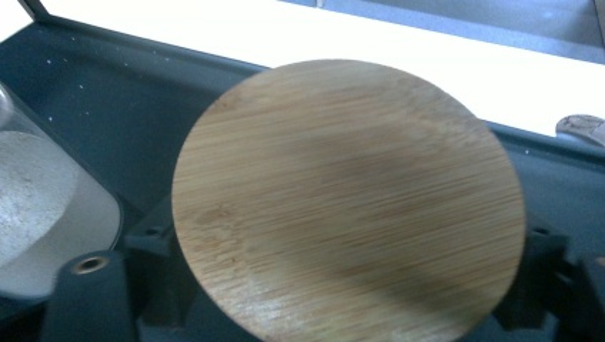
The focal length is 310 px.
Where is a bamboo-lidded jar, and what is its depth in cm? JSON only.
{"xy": [348, 198], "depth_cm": 5.2}
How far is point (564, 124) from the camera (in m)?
0.202
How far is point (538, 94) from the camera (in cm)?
21.7
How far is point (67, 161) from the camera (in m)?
0.119
